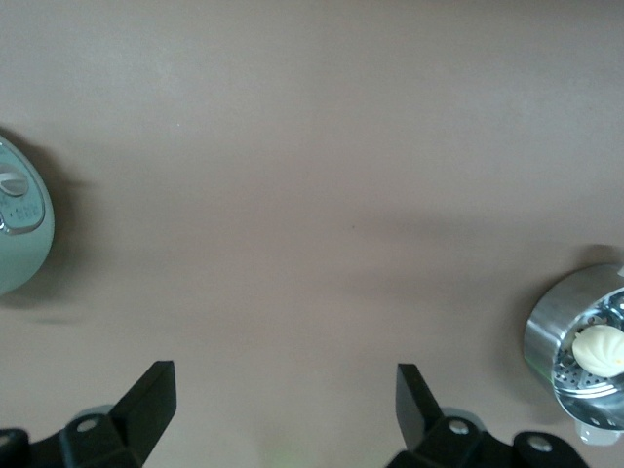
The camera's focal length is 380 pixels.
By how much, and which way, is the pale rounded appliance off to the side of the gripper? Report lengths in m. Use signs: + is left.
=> 0.336
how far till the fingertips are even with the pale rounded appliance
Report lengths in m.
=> 0.288
